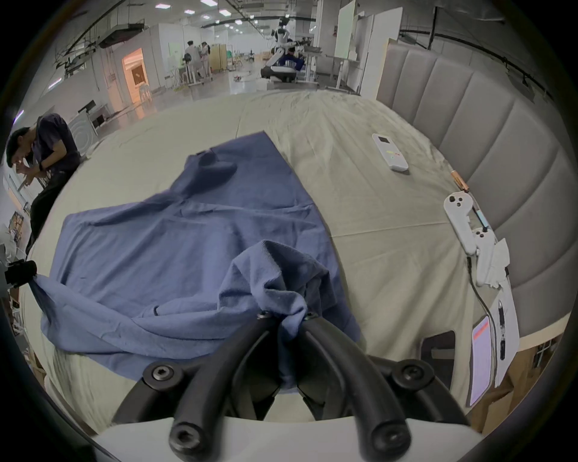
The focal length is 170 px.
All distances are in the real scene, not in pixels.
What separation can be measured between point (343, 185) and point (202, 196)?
21.5 centimetres

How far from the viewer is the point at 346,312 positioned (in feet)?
0.488

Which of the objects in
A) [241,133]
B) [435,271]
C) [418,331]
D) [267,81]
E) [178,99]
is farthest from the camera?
[178,99]

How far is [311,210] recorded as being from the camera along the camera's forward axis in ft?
0.718

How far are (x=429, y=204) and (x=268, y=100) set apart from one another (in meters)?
0.587

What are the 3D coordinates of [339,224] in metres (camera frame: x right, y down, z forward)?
(0.066, -0.009, 0.218)

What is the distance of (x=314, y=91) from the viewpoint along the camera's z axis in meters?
0.604

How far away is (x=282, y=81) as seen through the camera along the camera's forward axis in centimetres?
256.8

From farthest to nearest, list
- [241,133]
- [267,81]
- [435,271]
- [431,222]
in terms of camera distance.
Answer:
[267,81] > [241,133] > [431,222] > [435,271]

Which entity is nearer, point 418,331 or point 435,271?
point 418,331

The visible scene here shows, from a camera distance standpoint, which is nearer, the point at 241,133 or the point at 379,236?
the point at 379,236

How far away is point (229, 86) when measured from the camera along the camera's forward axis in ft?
8.529

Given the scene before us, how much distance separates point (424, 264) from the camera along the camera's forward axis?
0.190m

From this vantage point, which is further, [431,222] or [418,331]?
[431,222]

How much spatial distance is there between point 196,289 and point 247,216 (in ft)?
0.351

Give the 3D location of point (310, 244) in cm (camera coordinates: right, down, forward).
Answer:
(2.4, 1.5, 19.3)

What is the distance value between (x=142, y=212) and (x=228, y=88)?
12.372 ft

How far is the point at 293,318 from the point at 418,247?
223 millimetres

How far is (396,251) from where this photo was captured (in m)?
0.200

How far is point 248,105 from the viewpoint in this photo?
46.4cm

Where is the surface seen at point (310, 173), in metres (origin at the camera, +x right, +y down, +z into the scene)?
(0.035, -0.095, 0.269)

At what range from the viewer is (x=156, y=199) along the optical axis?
0.204m

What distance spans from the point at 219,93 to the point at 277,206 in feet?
11.568
